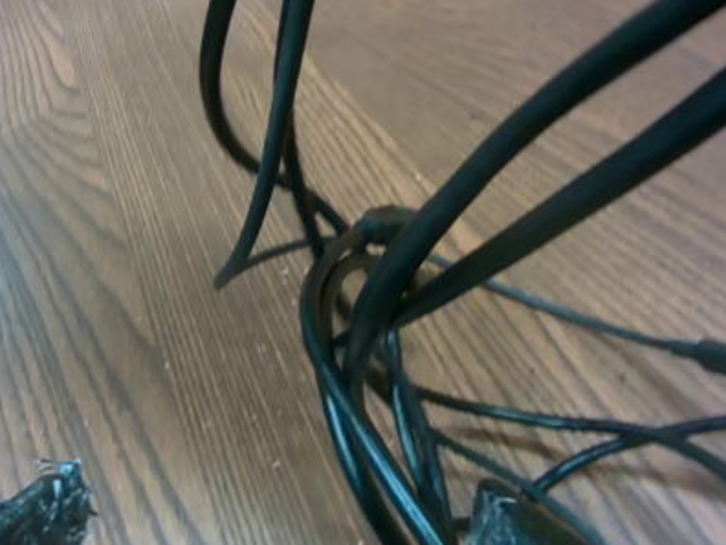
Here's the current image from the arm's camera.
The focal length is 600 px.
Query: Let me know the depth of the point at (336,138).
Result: 36.1 cm.
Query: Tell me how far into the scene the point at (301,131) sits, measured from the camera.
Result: 36.8 cm.
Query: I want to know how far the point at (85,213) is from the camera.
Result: 32.1 cm.
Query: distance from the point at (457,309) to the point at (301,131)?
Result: 16.1 cm.
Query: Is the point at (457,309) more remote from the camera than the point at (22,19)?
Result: No.
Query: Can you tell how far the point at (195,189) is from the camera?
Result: 33.2 cm.
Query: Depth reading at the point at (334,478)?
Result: 22.0 cm.
